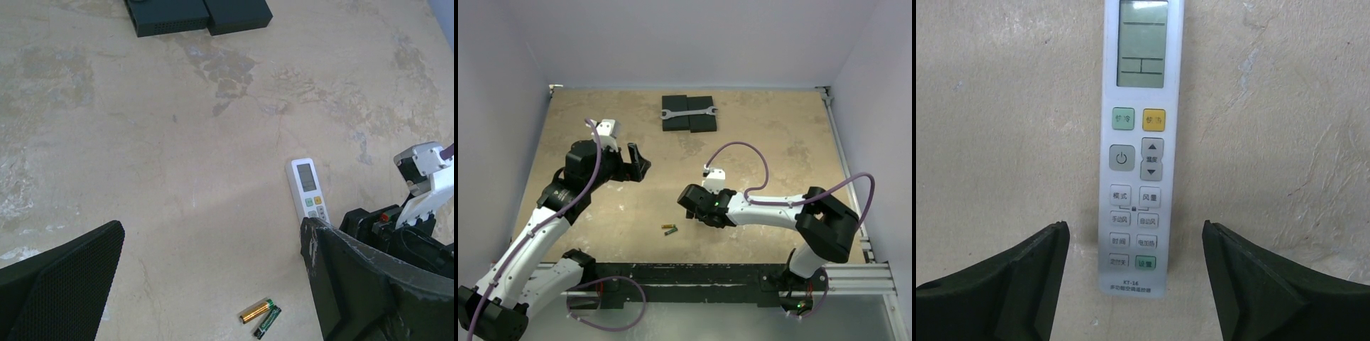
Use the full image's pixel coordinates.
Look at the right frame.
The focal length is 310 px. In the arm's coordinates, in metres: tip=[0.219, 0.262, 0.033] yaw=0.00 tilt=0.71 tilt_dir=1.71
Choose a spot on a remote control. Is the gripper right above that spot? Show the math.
Remote control: at (1140, 134)
Where the gripper would land: (1135, 228)
Error right in the picture ≈ 0.003 m
Error up in the picture ≈ 0.045 m
Picture right, in the arm's axes = (cos(yaw), sin(yaw)) = (cos(0.00), sin(0.00)) = (1.000, 0.000)
Picture up, in the arm's axes = (-sin(yaw), cos(yaw)) = (0.000, 1.000)
Move = error right × picture right + error up × picture up = 0.003 × (1.000, 0.000) + 0.045 × (0.000, 1.000) = (0.003, 0.045) m
New position = tip + move = (0.219, 0.262) + (0.003, 0.045) = (0.222, 0.307) m
Length of the move = √(0.003² + 0.045²) = 0.045 m
Lined up (within 0.02 m)? 0.045 ≥ 0.02, so no
